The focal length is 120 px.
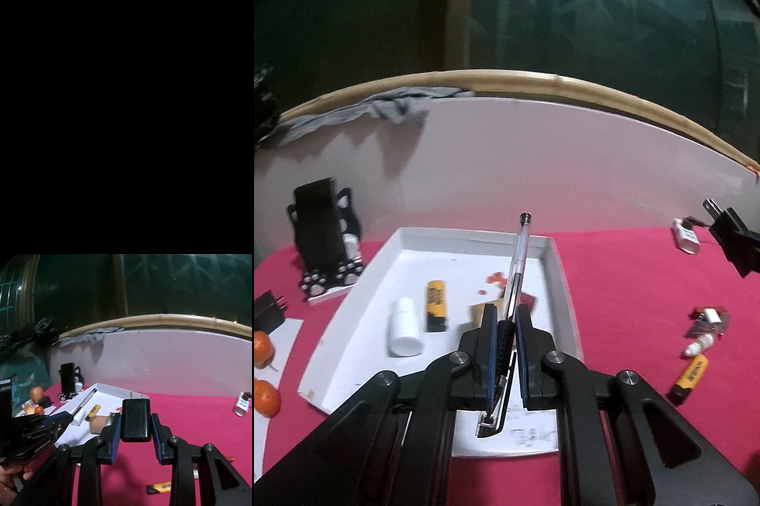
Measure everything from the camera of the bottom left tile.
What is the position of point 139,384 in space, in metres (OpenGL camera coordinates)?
(0.054, -0.018, -0.490)

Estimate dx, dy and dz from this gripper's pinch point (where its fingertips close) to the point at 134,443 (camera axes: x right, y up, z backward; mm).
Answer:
(8, -123, -152)

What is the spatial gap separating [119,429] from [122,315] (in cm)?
52.3

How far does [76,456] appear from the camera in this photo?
0.062 meters

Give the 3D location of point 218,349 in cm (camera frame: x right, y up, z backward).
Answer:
(31.9, 11.5, -31.7)

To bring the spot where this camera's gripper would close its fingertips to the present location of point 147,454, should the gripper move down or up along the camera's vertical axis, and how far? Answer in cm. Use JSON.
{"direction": "down", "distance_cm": 13.6}

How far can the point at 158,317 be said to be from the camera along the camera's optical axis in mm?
378

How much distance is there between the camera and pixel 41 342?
544 mm

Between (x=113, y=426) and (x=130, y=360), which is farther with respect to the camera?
(x=130, y=360)

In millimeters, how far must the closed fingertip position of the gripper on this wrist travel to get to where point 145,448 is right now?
187

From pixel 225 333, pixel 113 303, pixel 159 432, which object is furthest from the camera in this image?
pixel 113 303

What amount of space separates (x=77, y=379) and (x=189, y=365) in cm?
48.2

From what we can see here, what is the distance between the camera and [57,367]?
63.1 cm

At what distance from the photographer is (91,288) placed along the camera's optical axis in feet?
1.580

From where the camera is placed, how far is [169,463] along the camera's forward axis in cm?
5.9

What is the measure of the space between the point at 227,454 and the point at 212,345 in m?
0.347

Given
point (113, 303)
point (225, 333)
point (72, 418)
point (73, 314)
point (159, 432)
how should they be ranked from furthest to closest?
point (73, 314), point (113, 303), point (225, 333), point (72, 418), point (159, 432)

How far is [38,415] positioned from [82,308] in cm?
59.1

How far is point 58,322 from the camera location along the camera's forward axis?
0.621m

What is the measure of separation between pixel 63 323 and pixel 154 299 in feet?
1.794

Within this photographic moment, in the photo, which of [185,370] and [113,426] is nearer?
[113,426]

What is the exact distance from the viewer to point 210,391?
38.6 cm

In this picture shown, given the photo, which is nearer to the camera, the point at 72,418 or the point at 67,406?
the point at 72,418

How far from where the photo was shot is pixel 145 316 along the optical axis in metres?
0.398

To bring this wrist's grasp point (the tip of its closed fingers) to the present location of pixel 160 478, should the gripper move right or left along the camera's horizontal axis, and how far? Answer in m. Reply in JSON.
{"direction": "right", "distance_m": 0.055}

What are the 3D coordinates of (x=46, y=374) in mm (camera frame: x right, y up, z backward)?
(-489, 41, -608)

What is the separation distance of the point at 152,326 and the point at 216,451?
1.442 feet
